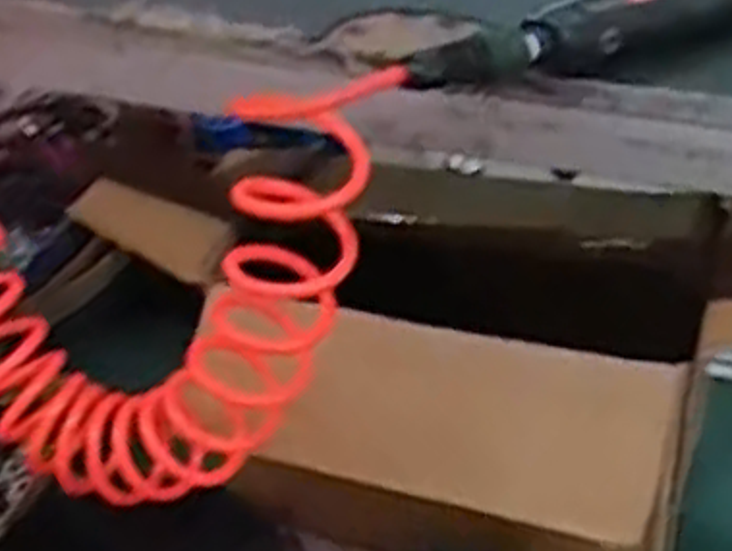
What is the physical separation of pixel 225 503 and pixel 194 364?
7.70 inches

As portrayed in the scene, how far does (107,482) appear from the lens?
0.839m

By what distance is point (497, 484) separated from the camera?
30.29 inches

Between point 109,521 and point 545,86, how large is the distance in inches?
17.69

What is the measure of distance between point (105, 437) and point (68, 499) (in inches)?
3.59

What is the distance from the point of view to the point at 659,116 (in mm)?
671

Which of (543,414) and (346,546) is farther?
(346,546)

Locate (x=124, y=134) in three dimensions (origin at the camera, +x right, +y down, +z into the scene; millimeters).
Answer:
(-233, -136, 1185)

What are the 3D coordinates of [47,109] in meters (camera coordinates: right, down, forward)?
(-0.318, -0.166, 1.222)

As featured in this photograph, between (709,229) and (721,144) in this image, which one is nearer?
(721,144)

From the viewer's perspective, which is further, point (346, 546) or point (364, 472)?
point (346, 546)

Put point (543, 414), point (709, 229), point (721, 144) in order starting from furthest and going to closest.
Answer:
point (709, 229) > point (543, 414) > point (721, 144)

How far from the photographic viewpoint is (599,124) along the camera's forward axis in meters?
0.700

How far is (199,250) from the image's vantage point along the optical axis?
86.0 cm

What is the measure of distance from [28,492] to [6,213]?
16.90 inches

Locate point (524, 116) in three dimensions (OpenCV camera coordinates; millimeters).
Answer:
(87, -87, 685)

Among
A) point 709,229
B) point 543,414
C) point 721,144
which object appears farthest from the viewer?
point 709,229

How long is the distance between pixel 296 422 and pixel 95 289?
43.4cm

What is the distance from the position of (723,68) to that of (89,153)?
0.706 meters

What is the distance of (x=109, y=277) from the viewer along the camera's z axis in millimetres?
1142

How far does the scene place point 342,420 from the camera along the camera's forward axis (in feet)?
2.525

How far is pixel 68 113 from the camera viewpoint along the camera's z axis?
4.044 ft

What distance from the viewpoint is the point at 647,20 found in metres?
0.675
